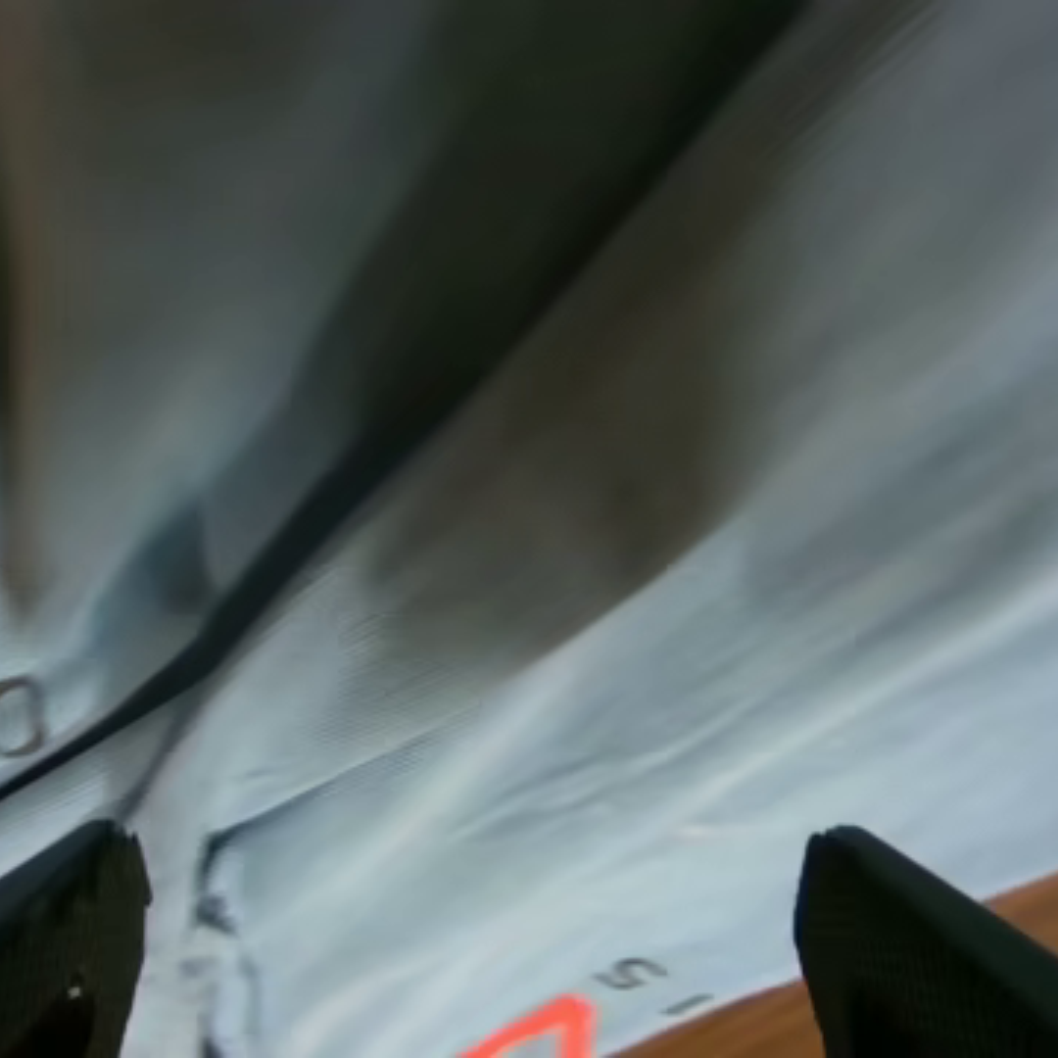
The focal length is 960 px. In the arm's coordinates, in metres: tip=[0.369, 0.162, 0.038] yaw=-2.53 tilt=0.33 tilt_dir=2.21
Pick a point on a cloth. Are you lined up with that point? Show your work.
Cloth: pixel (894, 533)
Spot straight below the gripper: (469, 575)
Offset right in the picture ≈ 0.055 m
Offset up in the picture ≈ 0.007 m
Picture right, in the arm's axes = (cos(yaw), sin(yaw)) = (cos(-2.53), sin(-2.53)) = (-0.819, -0.574)
Picture up, in the arm's axes = (-sin(yaw), cos(yaw)) = (0.574, -0.819)
Move = offset right · picture right + offset up · picture up = 0.055 · (-0.819, -0.574) + 0.007 · (0.574, -0.819) = (-0.041, -0.037) m
Target = tip + move = (0.369, 0.162) + (-0.041, -0.037) = (0.328, 0.125) m
Distance to move = √((-0.041)² + (-0.037)²) = 0.055 m
Lined up (within 0.02 m)? 0.055 ≥ 0.02, so no
